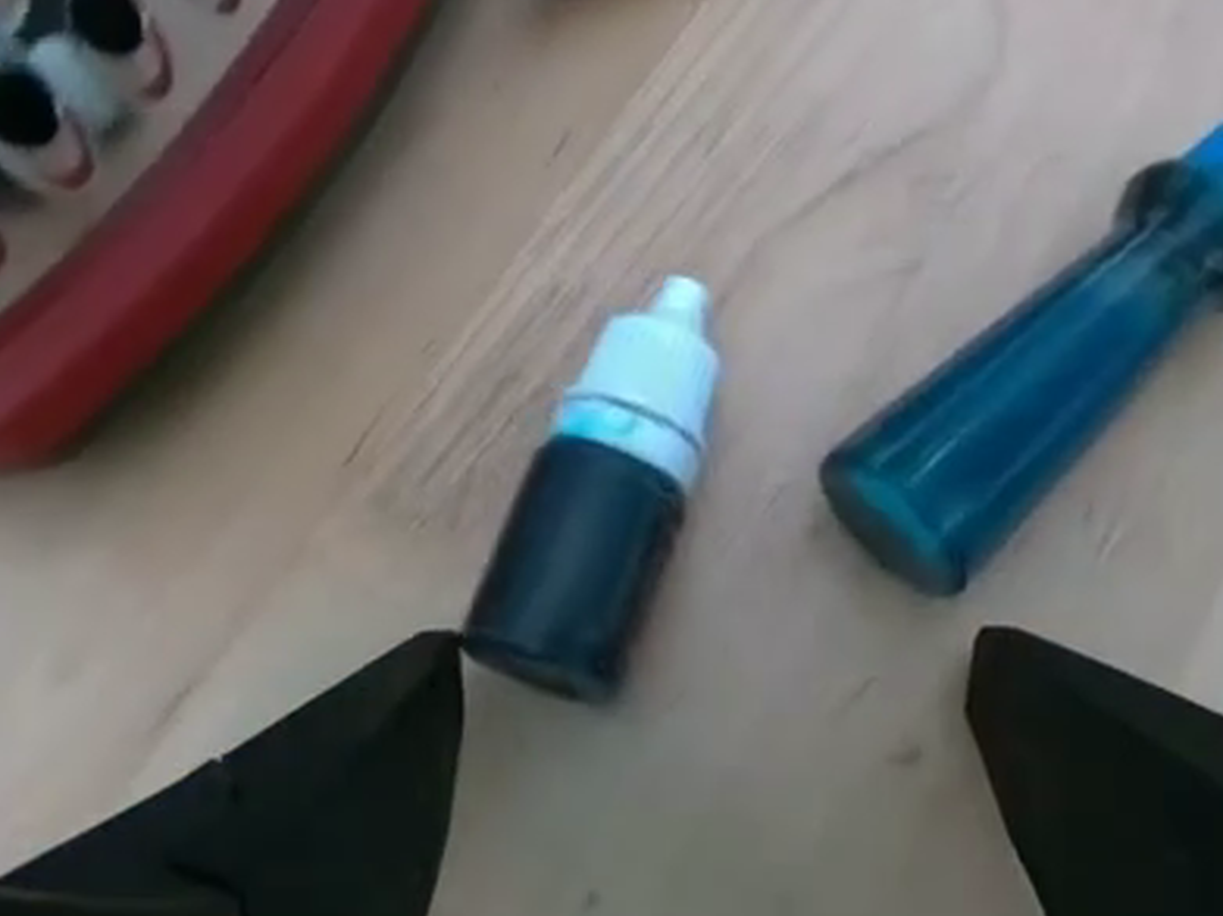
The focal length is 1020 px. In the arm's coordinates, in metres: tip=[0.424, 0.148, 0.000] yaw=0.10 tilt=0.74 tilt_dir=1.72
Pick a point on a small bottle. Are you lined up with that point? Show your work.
Small bottle: at (595, 517)
Going straight down, the gripper lands at: (713, 672)
Error right in the image ~ -0.013 m
Error up in the image ~ 0.012 m
Image right, in the arm's axes = (cos(yaw), sin(yaw)) = (cos(0.10), sin(0.10)) = (0.995, 0.100)
Image up, in the arm's axes = (-sin(yaw), cos(yaw)) = (-0.100, 0.995)
Move = error right * image right + error up * image up = -0.013 * (0.995, 0.100) + 0.012 * (-0.100, 0.995) = (-0.014, 0.011) m
Goal = tip + move = (0.424, 0.148) + (-0.014, 0.011) = (0.410, 0.159) m
Length of the move = sqrt((-0.014)**2 + 0.011**2) = 0.018 m
Lined up (within 0.02 m)? 0.018 < 0.02, so yes
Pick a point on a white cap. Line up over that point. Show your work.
White cap: at (636, 401)
Going straight down, the gripper lands at: (713, 672)
Error right in the image ~ -0.008 m
Error up in the image ~ 0.026 m
Image right, in the arm's axes = (cos(yaw), sin(yaw)) = (cos(0.10), sin(0.10)) = (0.995, 0.100)
Image up, in the arm's axes = (-sin(yaw), cos(yaw)) = (-0.100, 0.995)
Move = error right * image right + error up * image up = -0.008 * (0.995, 0.100) + 0.026 * (-0.100, 0.995) = (-0.011, 0.025) m
Goal = tip + move = (0.424, 0.148) + (-0.011, 0.025) = (0.413, 0.173) m
Length of the move = sqrt((-0.011)**2 + 0.025**2) = 0.027 m
Lined up already (within 0.02 m)? 0.027 >= 0.02, so no
